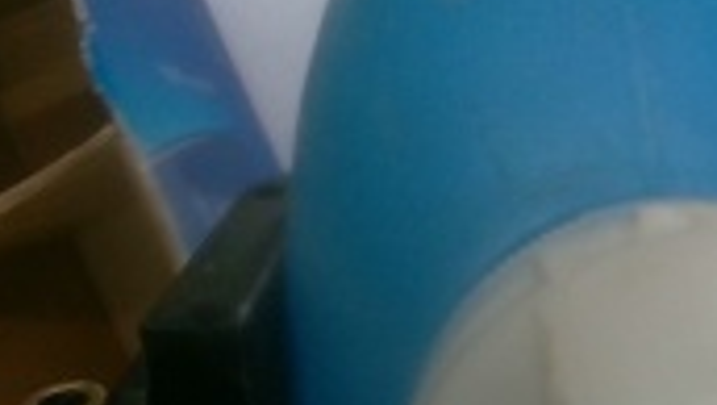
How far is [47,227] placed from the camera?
334 mm

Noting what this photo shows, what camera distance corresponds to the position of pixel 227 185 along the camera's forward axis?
30.4 cm

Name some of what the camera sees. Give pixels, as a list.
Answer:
- blue bottle (594, 156)

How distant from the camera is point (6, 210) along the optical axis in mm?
248

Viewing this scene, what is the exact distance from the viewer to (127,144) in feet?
0.781

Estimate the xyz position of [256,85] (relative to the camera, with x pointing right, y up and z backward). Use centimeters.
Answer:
(-4.2, 5.0, -39.8)

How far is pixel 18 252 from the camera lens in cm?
35.9

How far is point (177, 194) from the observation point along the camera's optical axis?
0.256 m

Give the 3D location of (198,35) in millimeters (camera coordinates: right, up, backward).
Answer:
(-59, 64, -358)

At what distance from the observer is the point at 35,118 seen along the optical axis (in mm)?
405

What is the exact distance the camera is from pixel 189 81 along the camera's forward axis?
31.4 cm
